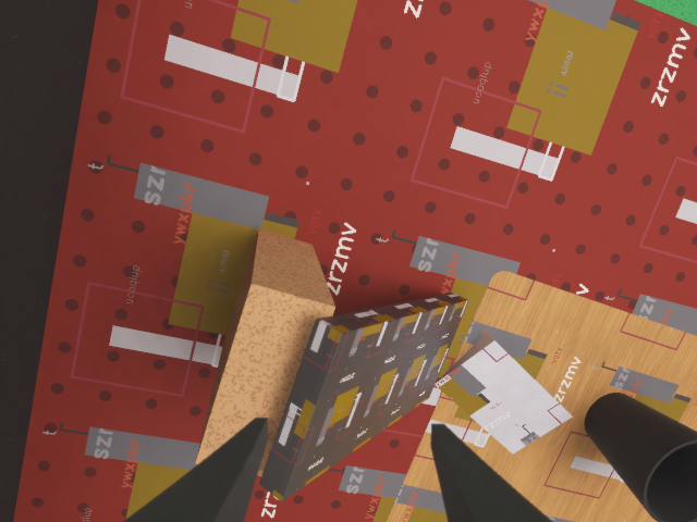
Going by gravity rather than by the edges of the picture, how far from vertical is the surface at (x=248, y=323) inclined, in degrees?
About 90 deg

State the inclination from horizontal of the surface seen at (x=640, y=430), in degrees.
About 83 deg

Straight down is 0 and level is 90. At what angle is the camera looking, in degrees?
About 17 deg

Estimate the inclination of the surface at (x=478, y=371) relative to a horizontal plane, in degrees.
About 15 deg

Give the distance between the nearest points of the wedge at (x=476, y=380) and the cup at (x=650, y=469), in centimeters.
About 3 centimeters

